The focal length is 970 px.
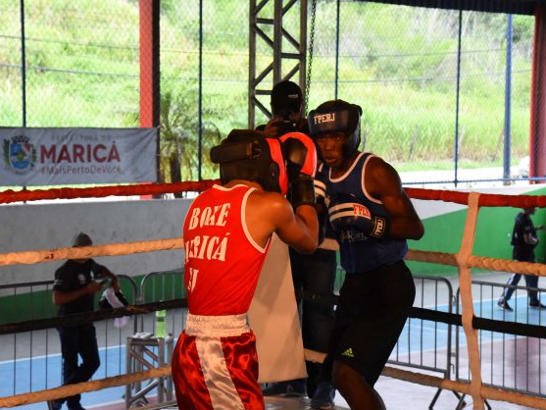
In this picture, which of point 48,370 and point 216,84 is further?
point 216,84

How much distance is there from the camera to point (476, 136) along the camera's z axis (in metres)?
21.8

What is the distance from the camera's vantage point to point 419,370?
9.13 m

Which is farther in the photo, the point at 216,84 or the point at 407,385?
the point at 216,84

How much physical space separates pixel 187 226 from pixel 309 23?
57.4 feet

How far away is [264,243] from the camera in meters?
3.23

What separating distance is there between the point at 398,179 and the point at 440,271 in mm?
12568

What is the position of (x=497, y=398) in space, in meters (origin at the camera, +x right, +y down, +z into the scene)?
(0.94, 0.81, 4.06)

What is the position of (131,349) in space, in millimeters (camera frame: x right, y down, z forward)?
(-1045, 1070, 7190)

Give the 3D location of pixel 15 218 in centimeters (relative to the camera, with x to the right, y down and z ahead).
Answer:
(-291, 15, 1098)

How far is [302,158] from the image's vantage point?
11.6 feet

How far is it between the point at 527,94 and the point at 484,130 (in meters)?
2.21

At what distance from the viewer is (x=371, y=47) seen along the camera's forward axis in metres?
21.7

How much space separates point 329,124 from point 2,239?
784cm

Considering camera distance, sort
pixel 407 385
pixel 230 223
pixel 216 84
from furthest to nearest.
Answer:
1. pixel 216 84
2. pixel 407 385
3. pixel 230 223

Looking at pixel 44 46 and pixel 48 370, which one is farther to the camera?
pixel 44 46

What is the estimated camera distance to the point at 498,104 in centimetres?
2253

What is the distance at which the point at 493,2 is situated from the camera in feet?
55.8

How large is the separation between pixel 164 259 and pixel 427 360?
4.07m

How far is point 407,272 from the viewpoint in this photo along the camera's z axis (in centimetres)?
396

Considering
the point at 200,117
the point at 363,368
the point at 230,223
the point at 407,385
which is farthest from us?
the point at 200,117

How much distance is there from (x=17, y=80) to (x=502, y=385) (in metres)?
10.2

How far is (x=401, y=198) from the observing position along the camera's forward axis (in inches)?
148
